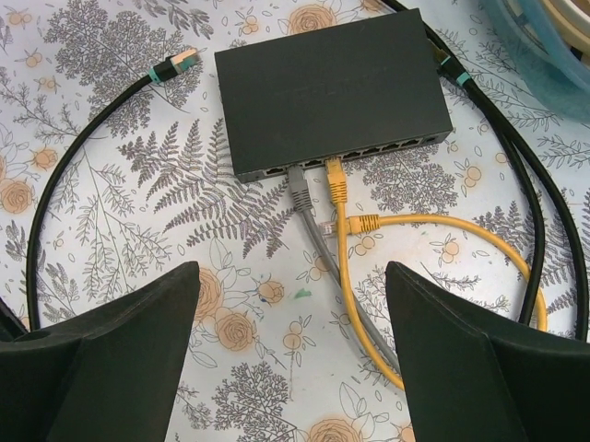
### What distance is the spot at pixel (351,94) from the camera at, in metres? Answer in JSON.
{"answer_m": 0.262}

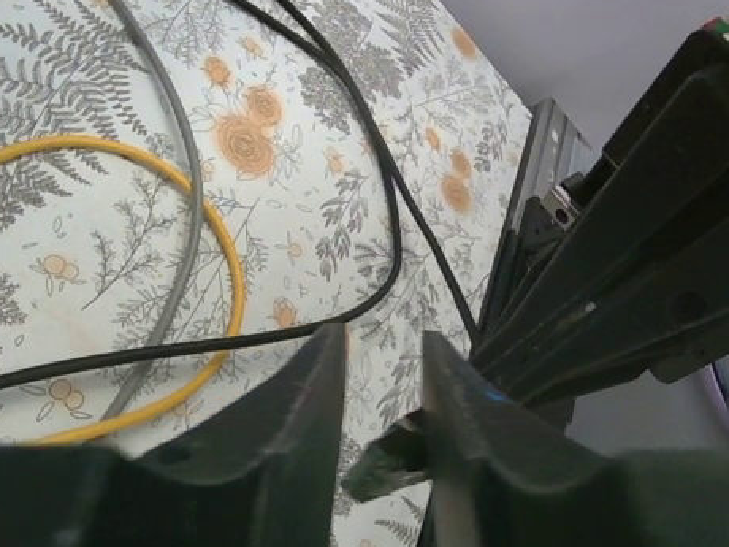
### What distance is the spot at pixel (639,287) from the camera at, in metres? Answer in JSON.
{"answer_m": 0.156}

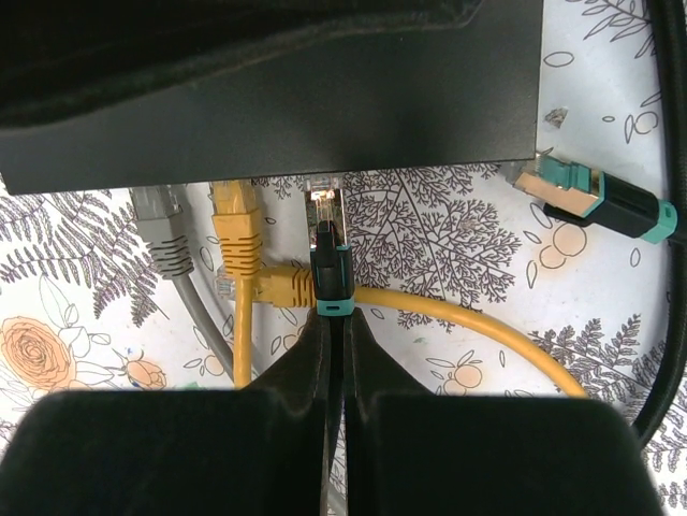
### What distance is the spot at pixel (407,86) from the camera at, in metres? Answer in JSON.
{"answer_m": 0.102}

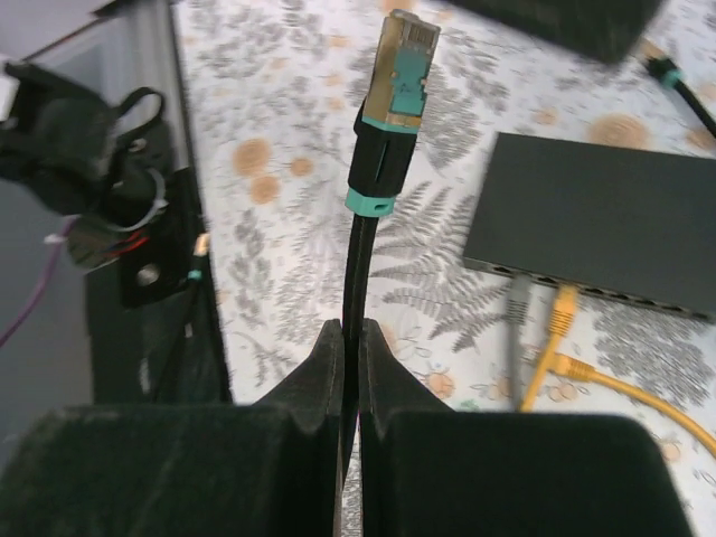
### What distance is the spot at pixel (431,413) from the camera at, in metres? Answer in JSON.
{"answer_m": 0.034}

